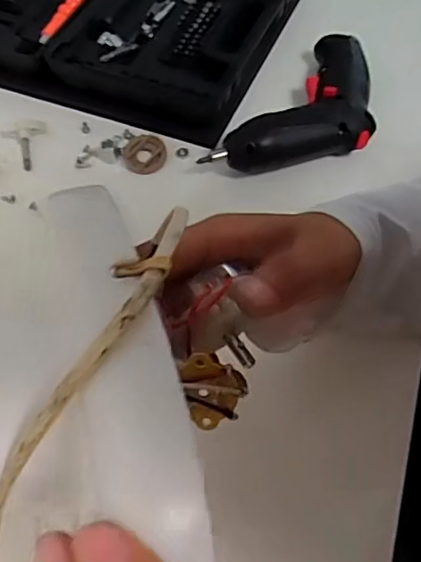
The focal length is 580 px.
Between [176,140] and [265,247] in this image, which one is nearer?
[265,247]

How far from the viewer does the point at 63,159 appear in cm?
48.4

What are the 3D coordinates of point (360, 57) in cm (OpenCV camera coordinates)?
(13.1, -19.5, 50.0)

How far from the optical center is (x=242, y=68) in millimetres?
482

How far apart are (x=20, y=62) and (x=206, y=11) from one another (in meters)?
0.175

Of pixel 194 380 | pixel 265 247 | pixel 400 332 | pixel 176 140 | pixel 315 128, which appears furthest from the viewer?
pixel 176 140

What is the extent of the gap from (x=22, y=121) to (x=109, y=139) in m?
0.080

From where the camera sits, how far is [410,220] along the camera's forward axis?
0.313 metres

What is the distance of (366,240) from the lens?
28.5 centimetres

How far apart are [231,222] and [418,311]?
0.171m

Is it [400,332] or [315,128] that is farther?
[315,128]

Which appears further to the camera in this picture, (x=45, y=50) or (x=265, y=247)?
(x=45, y=50)

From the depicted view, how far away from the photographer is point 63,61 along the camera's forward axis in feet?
1.629

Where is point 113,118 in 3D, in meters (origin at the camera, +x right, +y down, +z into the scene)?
(-0.086, -0.143, 0.502)

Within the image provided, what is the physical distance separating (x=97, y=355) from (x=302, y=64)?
46.0cm

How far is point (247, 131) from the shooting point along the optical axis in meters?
0.447

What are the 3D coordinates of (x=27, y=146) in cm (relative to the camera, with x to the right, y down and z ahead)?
(-15.6, -11.5, 48.6)

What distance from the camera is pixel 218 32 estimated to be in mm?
505

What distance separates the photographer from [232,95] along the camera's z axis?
47.4 cm

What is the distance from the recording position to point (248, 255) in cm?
24.7

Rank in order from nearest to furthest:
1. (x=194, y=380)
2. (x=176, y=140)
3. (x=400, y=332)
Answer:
(x=194, y=380)
(x=400, y=332)
(x=176, y=140)

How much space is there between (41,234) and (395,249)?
272 millimetres

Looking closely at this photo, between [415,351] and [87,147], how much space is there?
0.993ft
